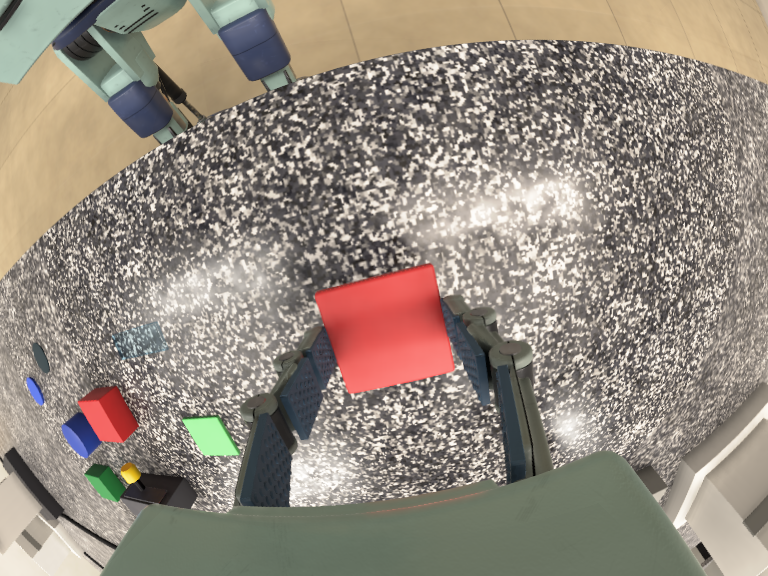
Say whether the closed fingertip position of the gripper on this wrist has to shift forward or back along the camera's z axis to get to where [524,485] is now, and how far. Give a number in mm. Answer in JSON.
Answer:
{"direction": "back", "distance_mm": 131}

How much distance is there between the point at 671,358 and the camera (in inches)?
13.27

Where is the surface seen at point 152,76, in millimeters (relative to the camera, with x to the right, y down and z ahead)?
(-419, -383, 376)

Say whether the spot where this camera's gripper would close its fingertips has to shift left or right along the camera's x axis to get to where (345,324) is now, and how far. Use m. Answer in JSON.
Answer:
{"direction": "left", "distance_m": 0.024}

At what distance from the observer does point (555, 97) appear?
0.259 m

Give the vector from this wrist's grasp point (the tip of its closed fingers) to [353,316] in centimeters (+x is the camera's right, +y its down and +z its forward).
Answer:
(-1.9, -1.4, 1.4)

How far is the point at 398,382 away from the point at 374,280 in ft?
0.220

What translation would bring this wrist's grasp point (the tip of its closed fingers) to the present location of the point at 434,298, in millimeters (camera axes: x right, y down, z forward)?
(27, -25, 10)

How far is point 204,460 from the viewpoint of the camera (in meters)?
0.395

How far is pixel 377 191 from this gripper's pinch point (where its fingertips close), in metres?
0.175

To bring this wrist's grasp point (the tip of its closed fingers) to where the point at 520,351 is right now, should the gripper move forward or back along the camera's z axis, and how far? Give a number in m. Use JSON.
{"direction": "back", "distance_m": 0.066}

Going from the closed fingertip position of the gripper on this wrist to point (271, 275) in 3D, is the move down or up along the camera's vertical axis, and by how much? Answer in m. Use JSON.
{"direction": "up", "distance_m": 0.043}

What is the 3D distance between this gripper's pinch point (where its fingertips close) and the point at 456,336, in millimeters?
38

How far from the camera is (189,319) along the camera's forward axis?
0.331m

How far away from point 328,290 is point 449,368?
3.44 inches

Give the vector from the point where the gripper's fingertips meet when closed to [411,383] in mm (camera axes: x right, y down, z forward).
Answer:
(29, 76, 177)

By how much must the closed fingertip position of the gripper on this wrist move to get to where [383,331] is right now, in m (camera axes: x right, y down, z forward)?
(-0.002, -0.005, 0.016)

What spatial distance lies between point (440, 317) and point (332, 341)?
6.5 cm

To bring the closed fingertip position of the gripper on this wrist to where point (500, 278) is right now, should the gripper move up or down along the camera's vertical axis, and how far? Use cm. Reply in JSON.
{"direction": "up", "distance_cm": 4.0}

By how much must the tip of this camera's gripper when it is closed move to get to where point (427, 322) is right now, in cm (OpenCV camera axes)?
(2.4, -1.1, 1.4)
